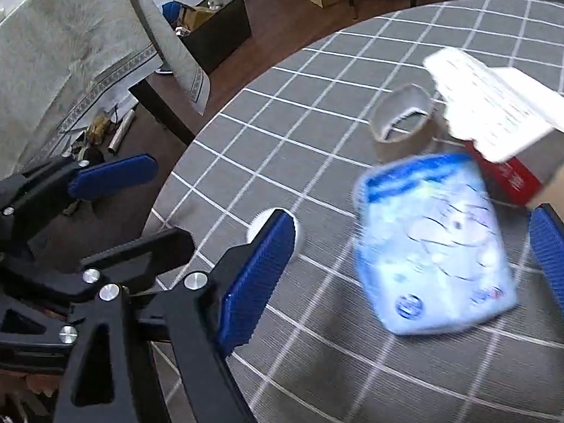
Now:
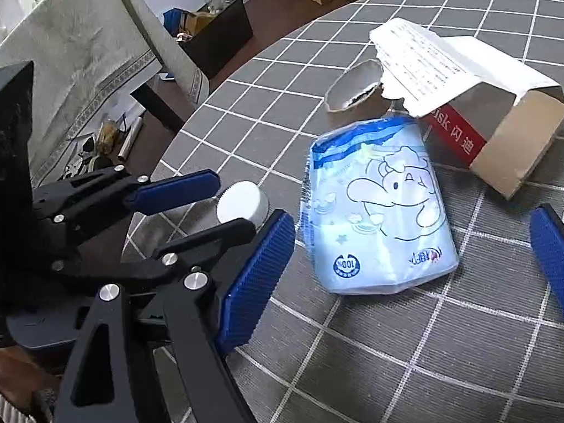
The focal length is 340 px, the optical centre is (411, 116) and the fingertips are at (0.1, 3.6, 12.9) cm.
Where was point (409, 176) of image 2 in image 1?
[471, 216]
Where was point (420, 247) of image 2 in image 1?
[482, 286]
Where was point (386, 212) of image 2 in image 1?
[447, 251]
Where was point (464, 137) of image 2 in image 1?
[514, 173]
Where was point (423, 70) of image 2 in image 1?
[491, 111]
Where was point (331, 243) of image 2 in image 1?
[391, 283]
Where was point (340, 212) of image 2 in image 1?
[398, 251]
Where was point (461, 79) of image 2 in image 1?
[533, 124]
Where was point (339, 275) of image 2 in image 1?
[401, 316]
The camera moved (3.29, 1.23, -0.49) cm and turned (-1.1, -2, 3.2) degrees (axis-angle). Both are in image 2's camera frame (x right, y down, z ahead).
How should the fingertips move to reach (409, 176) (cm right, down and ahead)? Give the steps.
Match in image 1: (471, 216)
Lens distortion: small
Corrected for the turn = (471, 216) rotated by (1.1, 2, -3.2) degrees = (488, 206)
Disparity in x = 488 - 409 = 79 px
Pixels from centre = 488 - 411 = 77 px
Depth = (focal length * move right - pixels from centre * move ahead) / disparity = (340 * 3.29 - 77 * (-0.49)) / 79 = (1118.6 - (-37.73)) / 79 = 1156.33 / 79 = 14.6 cm
Right of the camera = (x - centre x) * depth / focal length = (409 - 411) * 14.6 / 340 = -0.1 cm
Down from the camera = (y - centre y) * depth / focal length = (176 - 116) * 14.6 / 340 = 2.6 cm
From the fingertips = (right, down, depth) - fingertips = (-0.1, 2.6, 14.6) - (0.1, 3.6, 12.9) = (-0.2, -1.0, 1.7) cm
Would the fingertips close on that exact spot? no
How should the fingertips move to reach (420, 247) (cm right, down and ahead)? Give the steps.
Match in image 1: (482, 286)
Lens distortion: too large to triangulate
Depth by eye ≈ 12.7 cm
Right of the camera ≈ 0.3 cm
Down from the camera ≈ 5.2 cm
From the fingertips = (right, down, depth) - fingertips = (0.3, 5.2, 12.7) - (0.1, 3.6, 12.9) = (0.2, 1.6, -0.2) cm
Would the fingertips close on that exact spot? maybe
